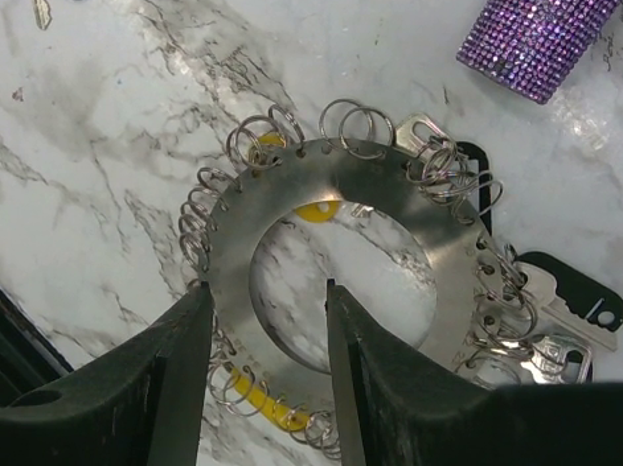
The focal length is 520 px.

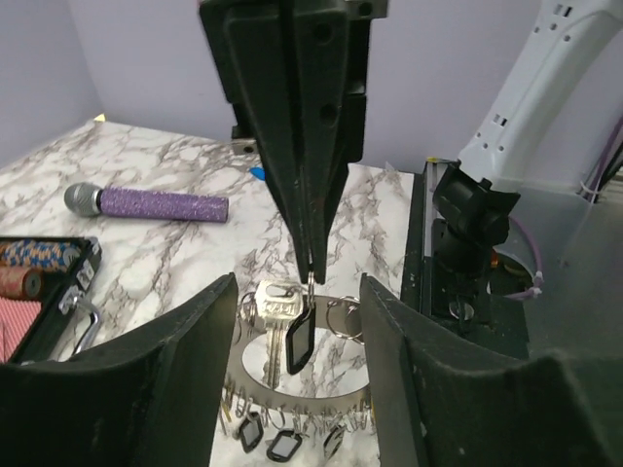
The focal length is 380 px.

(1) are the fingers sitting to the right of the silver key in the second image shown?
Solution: Yes.
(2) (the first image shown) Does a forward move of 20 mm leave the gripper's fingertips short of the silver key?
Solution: Yes.
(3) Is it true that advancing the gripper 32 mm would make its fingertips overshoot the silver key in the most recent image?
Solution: Yes.
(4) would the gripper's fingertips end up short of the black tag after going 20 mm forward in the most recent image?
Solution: No.
